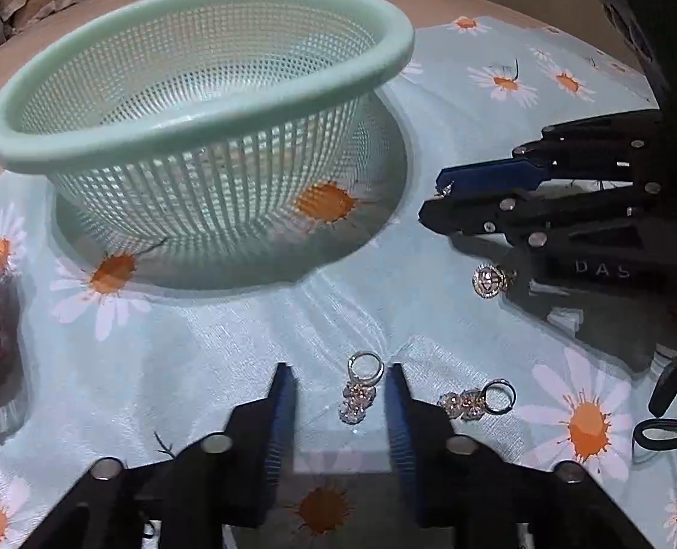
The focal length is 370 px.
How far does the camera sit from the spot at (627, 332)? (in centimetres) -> The spot at (627, 332) sits about 13.5 centimetres away.
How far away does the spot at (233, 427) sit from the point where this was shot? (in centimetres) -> The spot at (233, 427) sits about 8.7 centimetres away.
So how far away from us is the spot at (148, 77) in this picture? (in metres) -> Roughly 0.210 metres from the viewpoint.
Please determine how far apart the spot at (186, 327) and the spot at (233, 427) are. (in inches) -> Around 2.2 inches, point to point.
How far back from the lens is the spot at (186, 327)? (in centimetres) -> 13.1 centimetres or so.
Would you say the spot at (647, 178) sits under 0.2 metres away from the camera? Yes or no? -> Yes
